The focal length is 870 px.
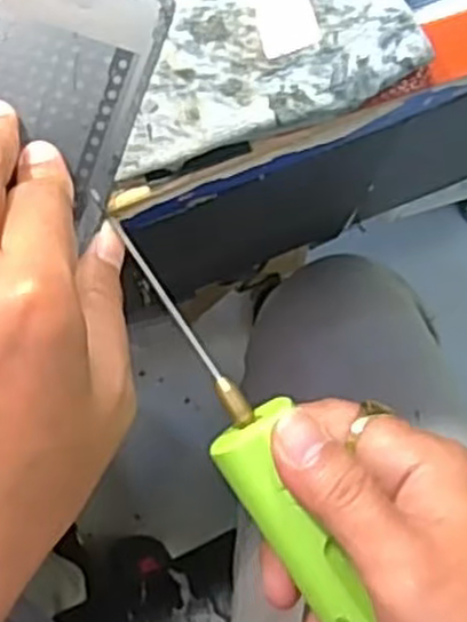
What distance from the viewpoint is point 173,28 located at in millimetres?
311

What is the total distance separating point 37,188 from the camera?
0.269 meters

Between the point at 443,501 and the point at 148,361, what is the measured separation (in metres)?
0.823

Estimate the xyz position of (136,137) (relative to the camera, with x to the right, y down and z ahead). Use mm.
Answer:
(-35, -63, 309)

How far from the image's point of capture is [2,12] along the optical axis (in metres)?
0.308

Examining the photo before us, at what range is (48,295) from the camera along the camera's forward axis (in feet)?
0.785

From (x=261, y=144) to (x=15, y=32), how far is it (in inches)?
3.87

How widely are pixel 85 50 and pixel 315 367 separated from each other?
0.283m

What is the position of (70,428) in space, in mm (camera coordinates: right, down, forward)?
(-46, 32, 251)

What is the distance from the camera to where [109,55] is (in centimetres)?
30.9

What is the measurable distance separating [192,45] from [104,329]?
109 mm

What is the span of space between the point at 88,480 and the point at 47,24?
0.161 meters

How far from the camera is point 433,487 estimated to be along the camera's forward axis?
11.62 inches

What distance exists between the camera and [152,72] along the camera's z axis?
0.310m

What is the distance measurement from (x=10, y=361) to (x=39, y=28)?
137 millimetres

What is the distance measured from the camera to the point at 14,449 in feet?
0.789

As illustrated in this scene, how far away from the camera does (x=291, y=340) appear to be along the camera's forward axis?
566mm

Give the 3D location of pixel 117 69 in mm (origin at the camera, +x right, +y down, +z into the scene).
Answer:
(-42, -88, 309)
